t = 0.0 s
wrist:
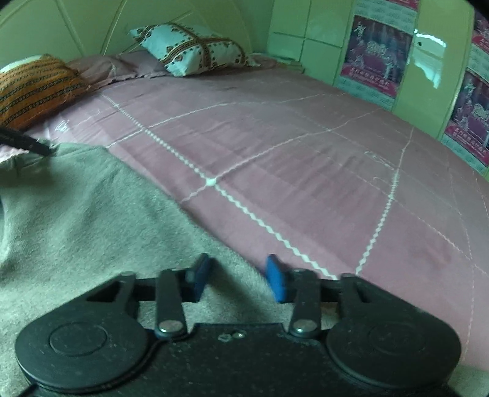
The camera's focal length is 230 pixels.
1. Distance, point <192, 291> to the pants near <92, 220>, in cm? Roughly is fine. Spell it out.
fifteen centimetres
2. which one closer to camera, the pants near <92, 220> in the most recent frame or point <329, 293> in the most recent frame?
point <329, 293> in the most recent frame
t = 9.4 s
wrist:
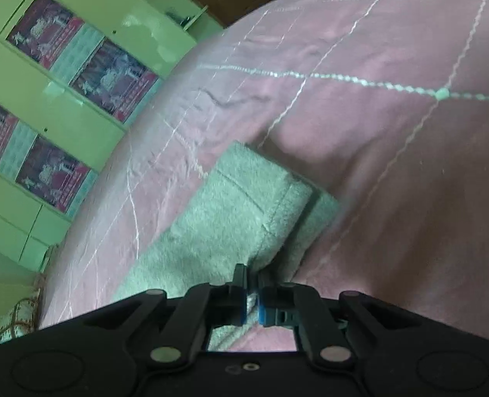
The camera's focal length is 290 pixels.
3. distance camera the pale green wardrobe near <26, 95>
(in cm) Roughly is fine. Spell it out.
one hundred forty centimetres
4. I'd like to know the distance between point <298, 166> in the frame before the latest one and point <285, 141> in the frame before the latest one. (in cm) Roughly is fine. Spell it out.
seven centimetres
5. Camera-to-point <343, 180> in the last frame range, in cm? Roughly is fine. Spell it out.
eighteen centimetres
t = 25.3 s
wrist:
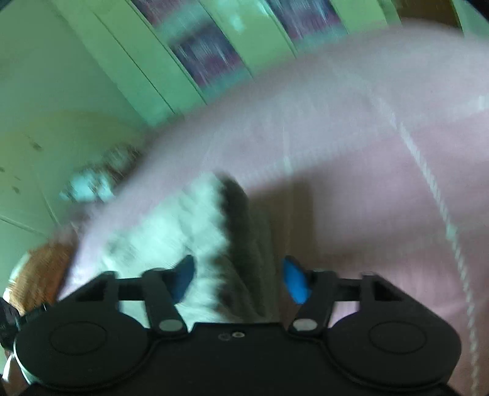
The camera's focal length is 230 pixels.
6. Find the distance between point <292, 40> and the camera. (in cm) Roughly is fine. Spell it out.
one hundred twenty-three centimetres
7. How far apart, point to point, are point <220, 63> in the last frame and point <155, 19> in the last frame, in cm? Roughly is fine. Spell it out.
sixty-three centimetres
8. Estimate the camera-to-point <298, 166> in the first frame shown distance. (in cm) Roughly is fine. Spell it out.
thirty centimetres
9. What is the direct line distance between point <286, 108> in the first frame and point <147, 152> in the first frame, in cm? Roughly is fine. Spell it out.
thirty-four centimetres
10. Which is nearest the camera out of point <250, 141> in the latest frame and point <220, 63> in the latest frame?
point <250, 141> in the latest frame
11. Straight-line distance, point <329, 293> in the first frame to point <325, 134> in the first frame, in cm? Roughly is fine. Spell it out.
thirty-nine centimetres
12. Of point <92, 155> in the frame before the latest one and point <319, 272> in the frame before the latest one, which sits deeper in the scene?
point <92, 155> in the frame before the latest one
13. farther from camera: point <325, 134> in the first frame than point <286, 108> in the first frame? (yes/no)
no
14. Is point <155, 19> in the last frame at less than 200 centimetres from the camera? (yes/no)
yes
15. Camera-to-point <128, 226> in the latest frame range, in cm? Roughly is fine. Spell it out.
fifty centimetres
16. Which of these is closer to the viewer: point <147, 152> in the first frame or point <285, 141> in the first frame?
point <147, 152> in the first frame
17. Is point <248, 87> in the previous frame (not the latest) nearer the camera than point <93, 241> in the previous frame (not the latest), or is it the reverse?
point <248, 87> in the previous frame (not the latest)
